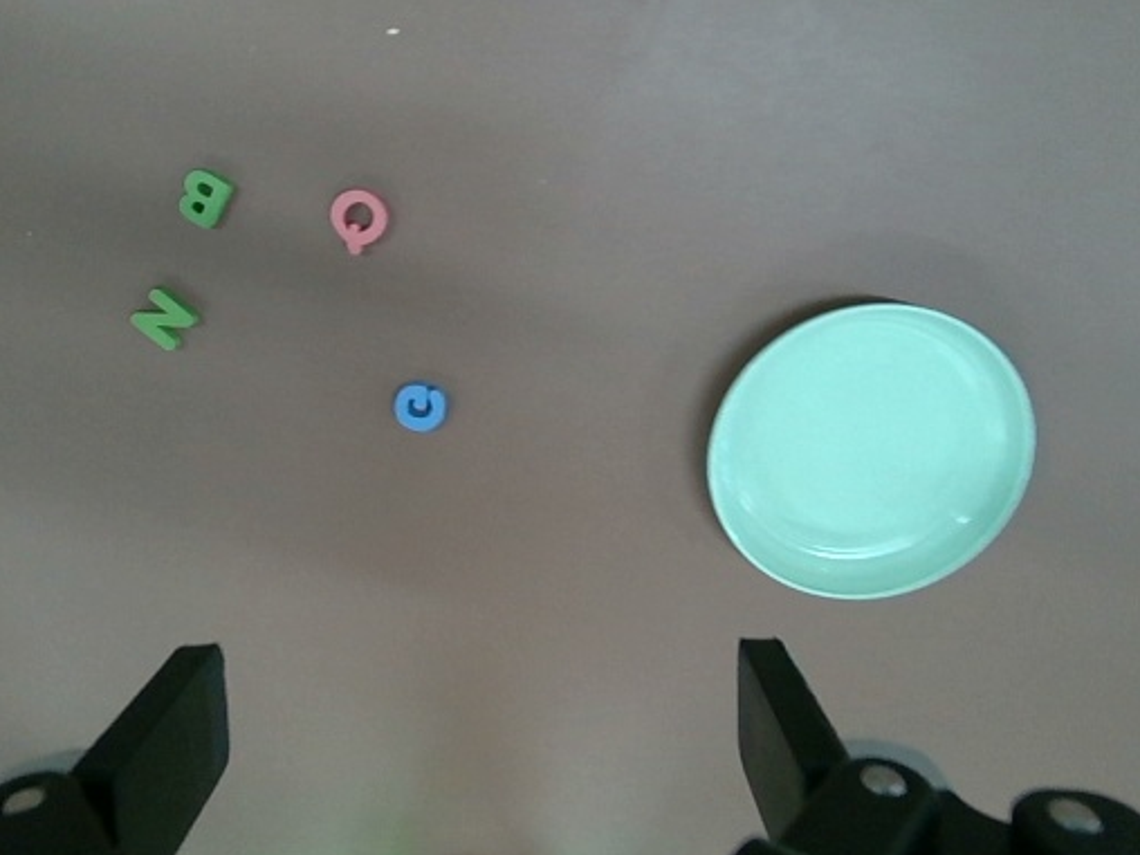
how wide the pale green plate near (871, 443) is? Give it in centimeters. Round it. It measures about 20cm.
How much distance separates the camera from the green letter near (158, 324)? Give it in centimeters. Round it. About 54cm.
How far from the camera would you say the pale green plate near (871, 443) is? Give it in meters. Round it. Looks like 0.55m.
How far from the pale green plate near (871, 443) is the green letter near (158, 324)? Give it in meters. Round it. Best guess: 0.46m.
